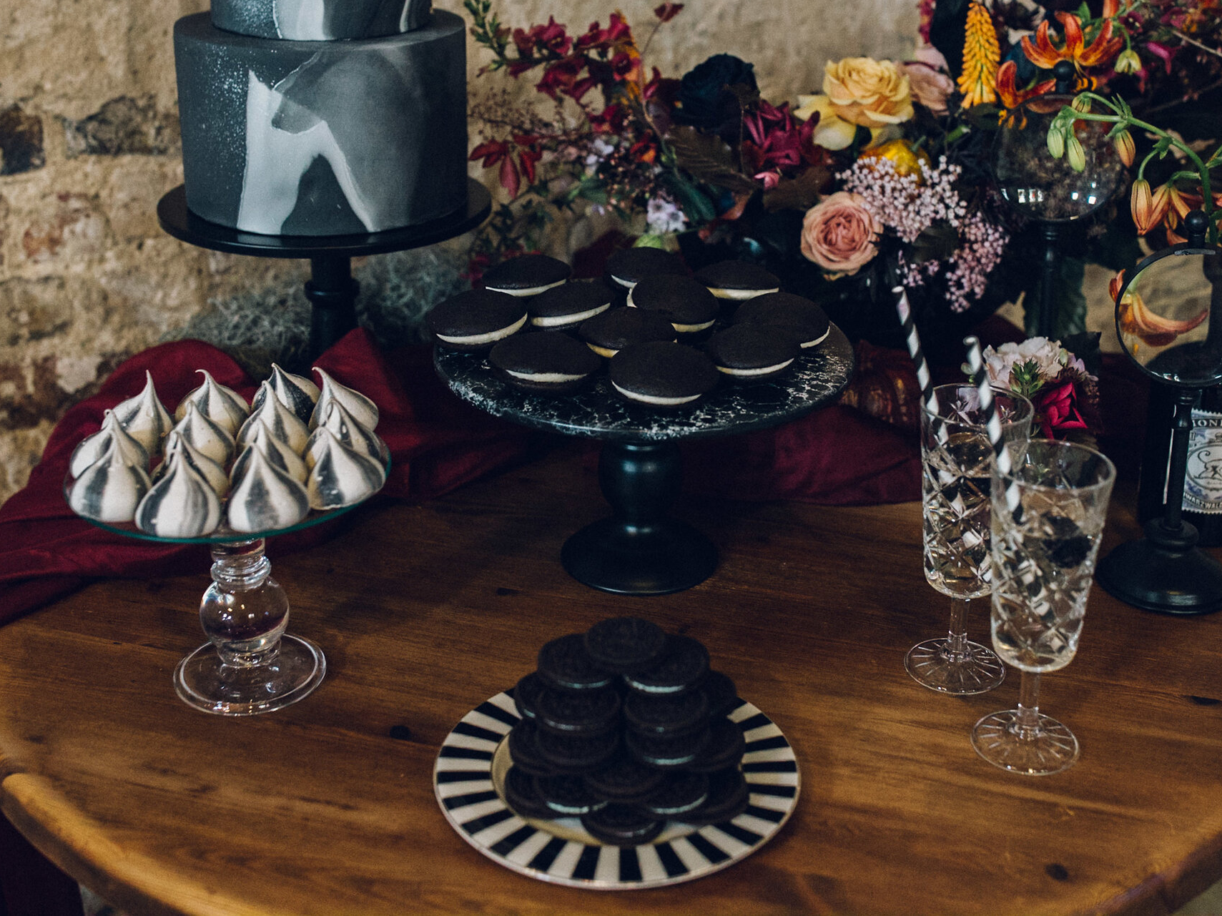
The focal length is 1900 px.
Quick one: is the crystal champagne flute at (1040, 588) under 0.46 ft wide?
Yep

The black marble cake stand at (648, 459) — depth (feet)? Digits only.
4

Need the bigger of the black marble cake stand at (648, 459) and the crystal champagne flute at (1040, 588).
black marble cake stand

